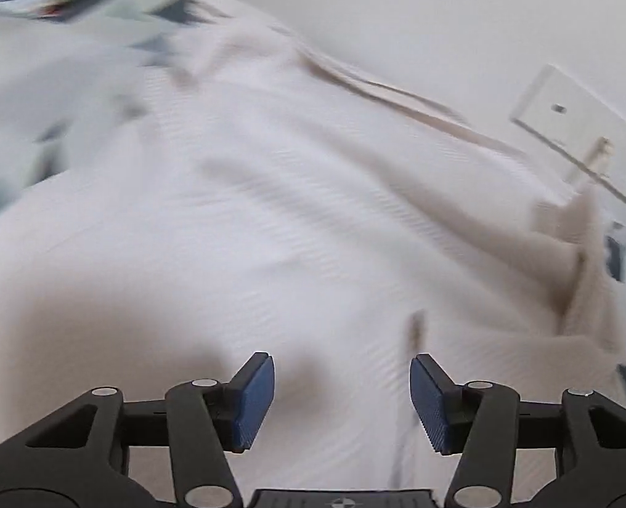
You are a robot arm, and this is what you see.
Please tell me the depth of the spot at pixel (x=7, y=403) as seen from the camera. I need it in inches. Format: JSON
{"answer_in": 6.3}
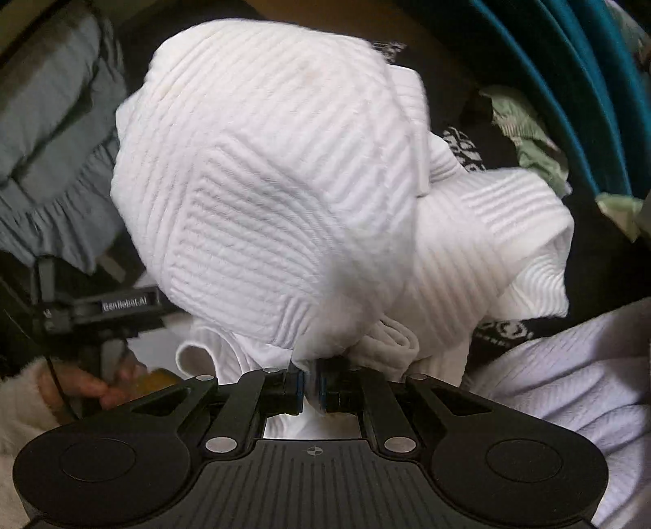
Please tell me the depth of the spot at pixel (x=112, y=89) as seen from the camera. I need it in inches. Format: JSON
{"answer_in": 36.4}
